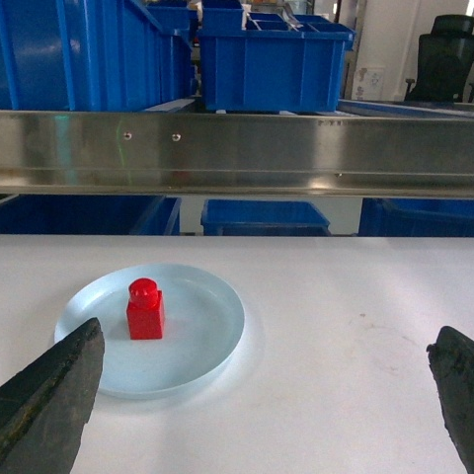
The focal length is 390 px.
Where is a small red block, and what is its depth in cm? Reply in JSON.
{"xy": [145, 310], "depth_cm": 36.3}
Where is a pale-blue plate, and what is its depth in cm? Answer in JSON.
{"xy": [206, 341], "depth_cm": 38.4}
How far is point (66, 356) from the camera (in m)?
0.08
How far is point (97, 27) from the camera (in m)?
0.44
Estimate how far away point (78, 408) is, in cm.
8.5
